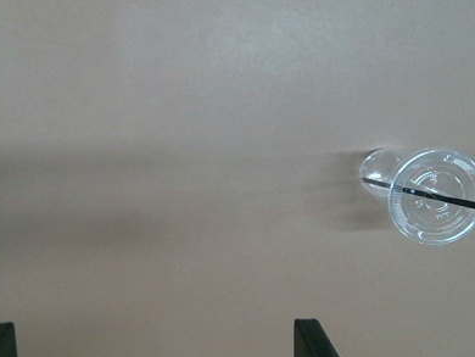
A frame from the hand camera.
Input: Which way is the plastic cup located at (437,196) from the gripper, left or right?
Output: right
Input: what is distance of the plastic cup located at (437,196) to the camera
Use cm. Roughly is fine.
Output: 46
